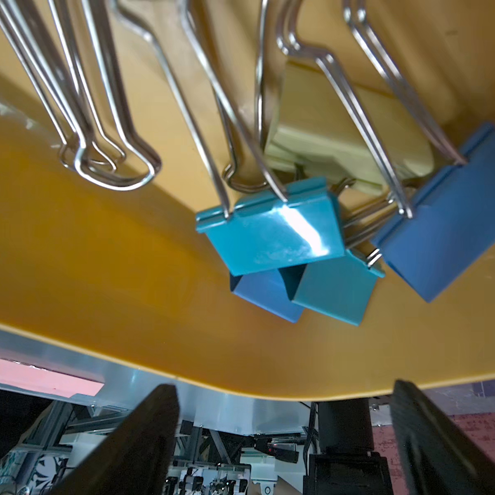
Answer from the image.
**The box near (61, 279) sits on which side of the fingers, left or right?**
Pretty sure it's left.

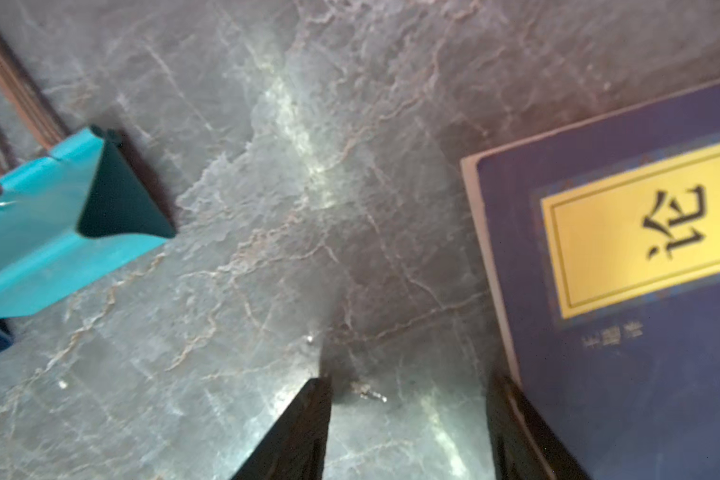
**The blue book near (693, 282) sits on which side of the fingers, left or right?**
Pretty sure it's right.

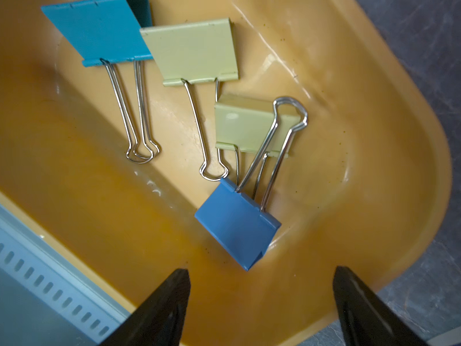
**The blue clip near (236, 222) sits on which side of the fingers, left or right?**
Pretty sure it's left.

